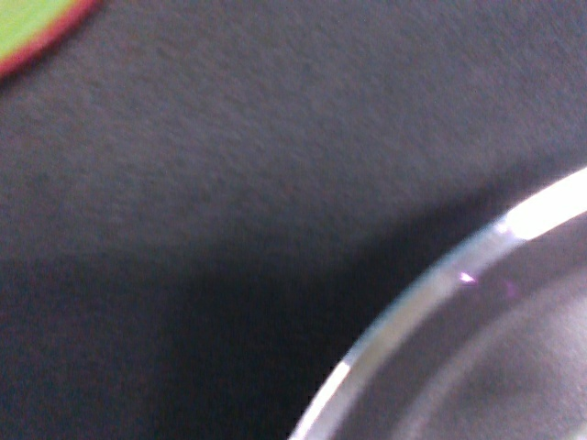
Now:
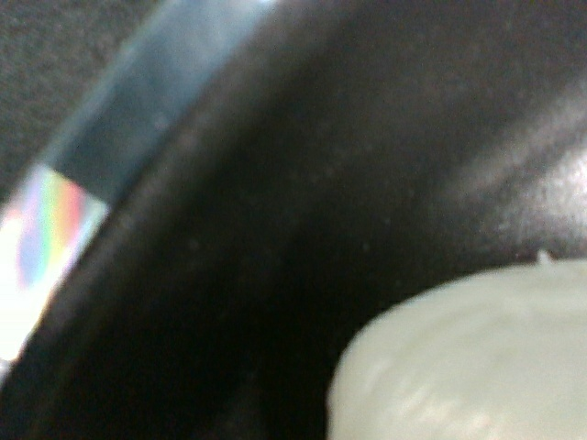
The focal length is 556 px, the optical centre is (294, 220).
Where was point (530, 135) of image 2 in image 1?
[524, 305]
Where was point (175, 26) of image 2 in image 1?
[401, 317]
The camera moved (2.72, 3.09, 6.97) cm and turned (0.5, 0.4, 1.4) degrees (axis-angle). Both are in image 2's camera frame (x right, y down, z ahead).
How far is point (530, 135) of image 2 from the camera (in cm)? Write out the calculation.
Same point in image 1: (524, 305)
Lens distortion: small
Corrected for the turn = (524, 305) rotated by (-0.5, -0.4, -1.4) degrees = (522, 304)
Shift in y = 304 - 135 = 169 px
Pixels from centre = 304 - 220 = 84 px
Depth = (focal length × move down - pixels from centre × move ahead) / shift = (556 × 3.09 - 84 × 6.97) / 169 = (1718.04 - 585.48) / 169 = 1132.56 / 169 = 6.7 cm
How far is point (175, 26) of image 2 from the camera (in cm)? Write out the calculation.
Same point in image 1: (401, 317)
Lens distortion: small
Corrected for the turn = (401, 317) rotated by (-0.5, -0.4, -1.4) degrees = (400, 319)
Shift in y = 319 - 26 = 293 px
Pixels from centre = 319 - 220 = 99 px
Depth = (focal length × move down - pixels from centre × move ahead) / shift = (556 × 3.09 - 99 × 6.97) / 293 = (1718.04 - 690.03) / 293 = 1028.01 / 293 = 3.5 cm
